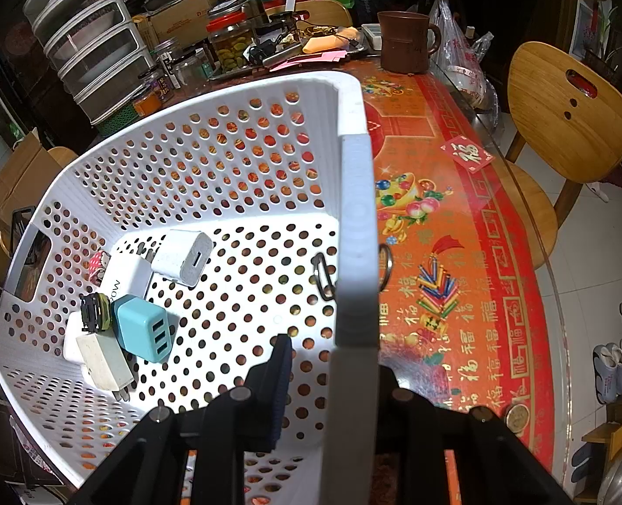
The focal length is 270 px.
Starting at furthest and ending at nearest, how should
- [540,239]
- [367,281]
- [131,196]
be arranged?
[131,196] > [540,239] > [367,281]

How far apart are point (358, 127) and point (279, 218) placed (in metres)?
0.146

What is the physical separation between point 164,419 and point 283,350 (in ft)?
0.178

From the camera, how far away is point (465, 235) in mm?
202

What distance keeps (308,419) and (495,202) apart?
248 millimetres

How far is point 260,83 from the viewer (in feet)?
0.451

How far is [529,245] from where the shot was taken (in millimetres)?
186

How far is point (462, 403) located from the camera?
140 millimetres

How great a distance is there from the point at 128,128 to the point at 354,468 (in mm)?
249

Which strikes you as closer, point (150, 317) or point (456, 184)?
point (150, 317)

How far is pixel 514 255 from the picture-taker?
0.185 m

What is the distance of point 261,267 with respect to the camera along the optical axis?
0.210 m

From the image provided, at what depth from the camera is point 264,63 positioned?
0.422m

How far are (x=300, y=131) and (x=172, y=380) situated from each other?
206 mm

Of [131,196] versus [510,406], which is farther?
[131,196]

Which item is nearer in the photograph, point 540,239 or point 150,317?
point 150,317

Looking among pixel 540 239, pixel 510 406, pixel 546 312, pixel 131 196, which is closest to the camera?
pixel 510 406

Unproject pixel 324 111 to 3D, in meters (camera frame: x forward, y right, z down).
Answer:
(0.143, 0.007, -0.084)

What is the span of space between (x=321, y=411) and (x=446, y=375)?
8.8 cm

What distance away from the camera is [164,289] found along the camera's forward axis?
21.7cm

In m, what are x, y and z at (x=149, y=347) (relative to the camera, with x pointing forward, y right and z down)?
(0.161, -0.119, 0.067)

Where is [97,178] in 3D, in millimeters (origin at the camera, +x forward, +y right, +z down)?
(203, -218, -80)

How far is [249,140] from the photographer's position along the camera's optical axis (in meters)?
0.172
